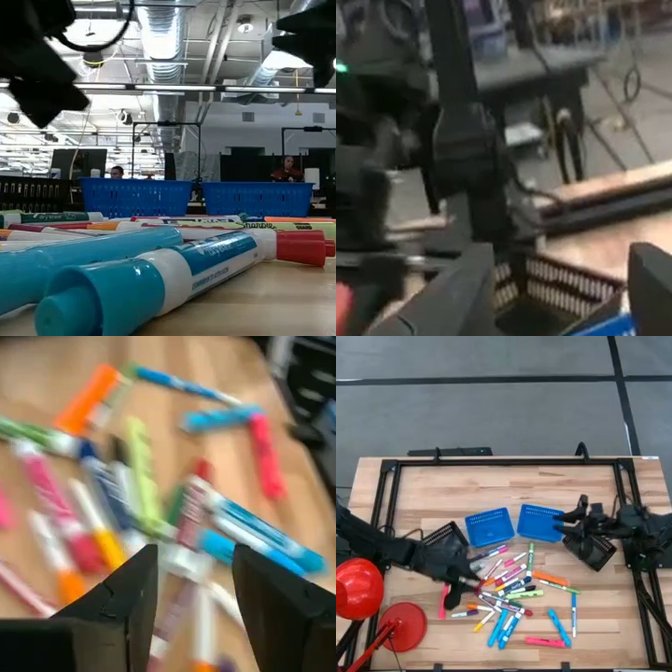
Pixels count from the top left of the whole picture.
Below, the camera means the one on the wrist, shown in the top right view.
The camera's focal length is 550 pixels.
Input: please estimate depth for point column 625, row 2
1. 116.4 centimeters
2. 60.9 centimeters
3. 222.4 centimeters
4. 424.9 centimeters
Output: 4. 424.9 centimeters
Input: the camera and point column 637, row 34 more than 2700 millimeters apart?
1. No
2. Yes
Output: 2. Yes
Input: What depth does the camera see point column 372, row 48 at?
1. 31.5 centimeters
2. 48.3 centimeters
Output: 2. 48.3 centimeters
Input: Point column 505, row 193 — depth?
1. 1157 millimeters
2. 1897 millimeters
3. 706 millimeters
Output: 3. 706 millimeters
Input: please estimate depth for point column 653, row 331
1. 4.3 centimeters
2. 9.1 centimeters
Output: 2. 9.1 centimeters
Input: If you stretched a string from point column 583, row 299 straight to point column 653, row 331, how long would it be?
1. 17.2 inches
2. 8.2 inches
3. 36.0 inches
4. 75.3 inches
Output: 1. 17.2 inches
